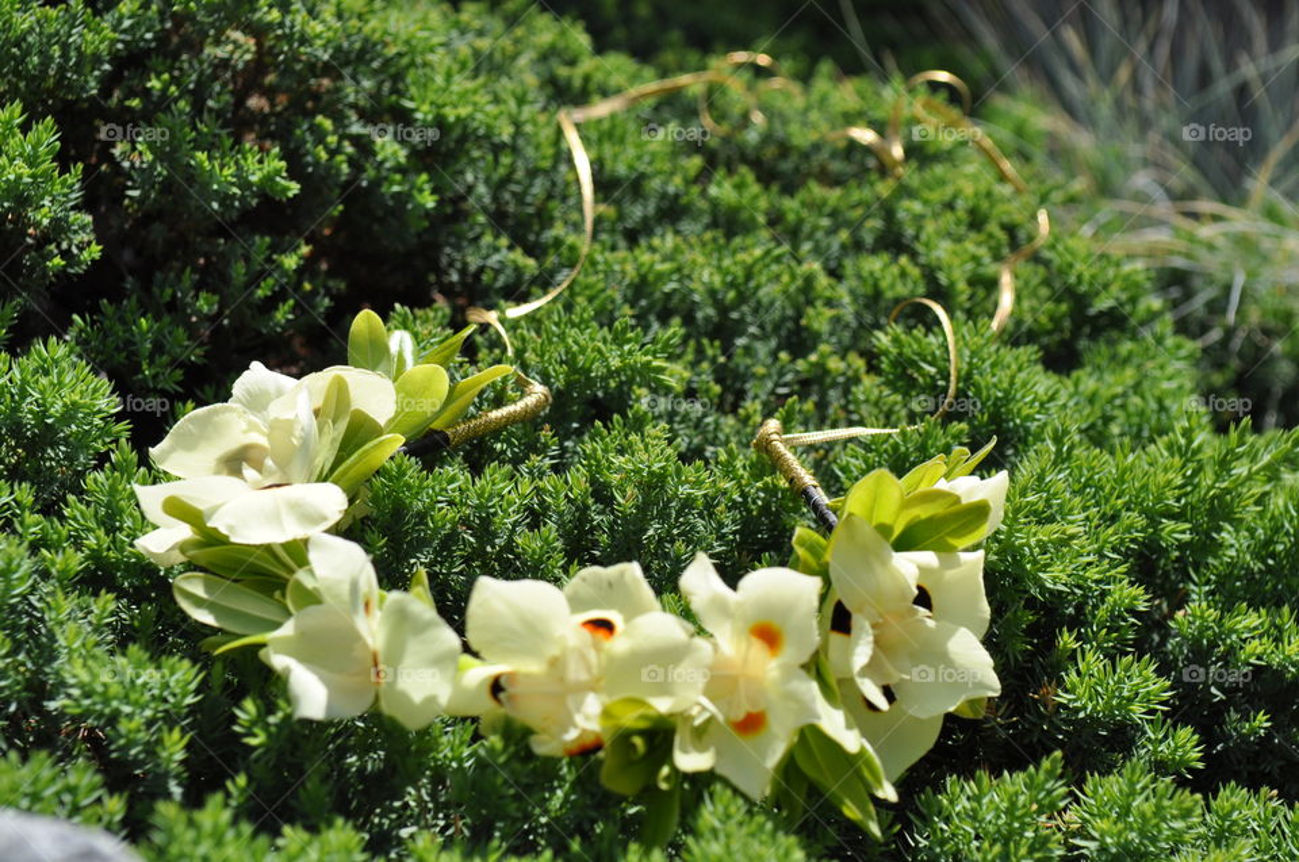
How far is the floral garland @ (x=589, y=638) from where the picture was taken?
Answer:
0.377 metres.
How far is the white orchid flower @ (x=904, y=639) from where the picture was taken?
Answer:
0.396 metres.
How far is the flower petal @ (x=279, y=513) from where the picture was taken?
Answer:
0.393 metres.
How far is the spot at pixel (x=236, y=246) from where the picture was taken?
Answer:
0.531 metres.
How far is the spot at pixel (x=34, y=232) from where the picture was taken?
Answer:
0.486 metres.
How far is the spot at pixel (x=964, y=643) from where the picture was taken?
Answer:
0.395 metres.
